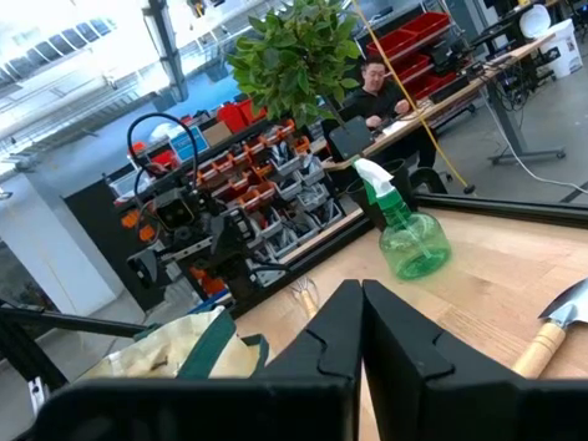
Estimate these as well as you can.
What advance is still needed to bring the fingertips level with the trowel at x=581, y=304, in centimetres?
Estimated 19.0 cm.
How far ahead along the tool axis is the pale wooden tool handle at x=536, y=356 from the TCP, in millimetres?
Something like 151 mm.
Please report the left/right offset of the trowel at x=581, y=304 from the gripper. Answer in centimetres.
Around 20.4 cm right.
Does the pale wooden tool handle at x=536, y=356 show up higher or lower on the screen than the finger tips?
In the picture, the pale wooden tool handle at x=536, y=356 appears lower than the finger tips.
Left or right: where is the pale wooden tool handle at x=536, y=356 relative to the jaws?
Right, judging by the image.
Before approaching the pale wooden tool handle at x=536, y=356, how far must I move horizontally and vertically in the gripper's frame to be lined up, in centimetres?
Move 15.2 cm right and 13.9 cm down.
